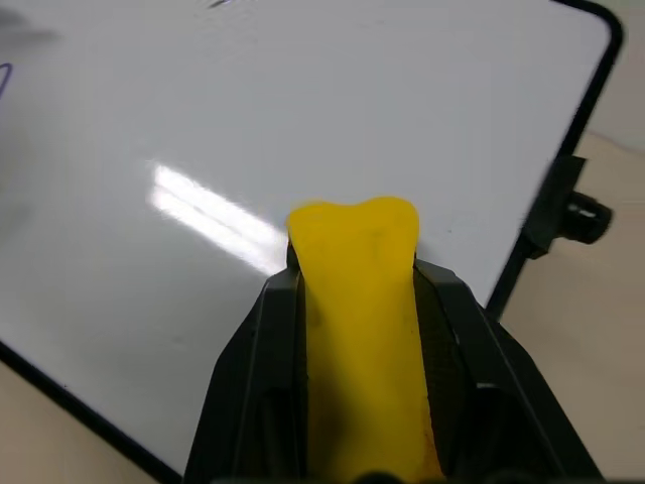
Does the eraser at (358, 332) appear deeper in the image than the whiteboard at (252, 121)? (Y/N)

N

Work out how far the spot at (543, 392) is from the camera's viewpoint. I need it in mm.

63

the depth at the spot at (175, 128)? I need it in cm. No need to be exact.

13

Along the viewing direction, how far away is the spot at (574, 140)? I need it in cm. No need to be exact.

12

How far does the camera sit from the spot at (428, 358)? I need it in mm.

81

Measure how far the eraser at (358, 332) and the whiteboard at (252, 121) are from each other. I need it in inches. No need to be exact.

3

